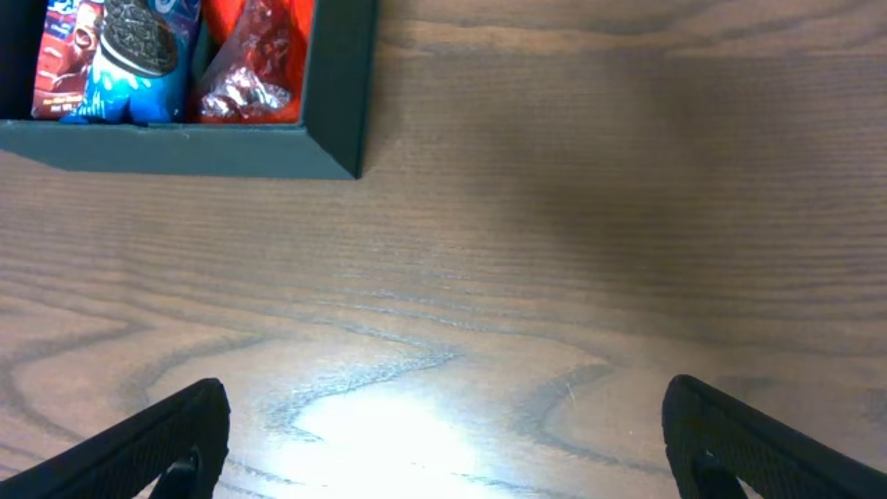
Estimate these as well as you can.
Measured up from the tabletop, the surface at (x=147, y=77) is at 7.1 centimeters.
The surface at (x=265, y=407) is 0.0 centimeters above the tabletop.
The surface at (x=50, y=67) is 4.8 centimeters above the tabletop.
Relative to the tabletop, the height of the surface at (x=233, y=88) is 4.6 centimeters.
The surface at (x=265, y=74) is 4.6 centimeters above the tabletop.
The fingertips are 15.7 centimeters off the tabletop.
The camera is 25.6 centimeters above the tabletop.
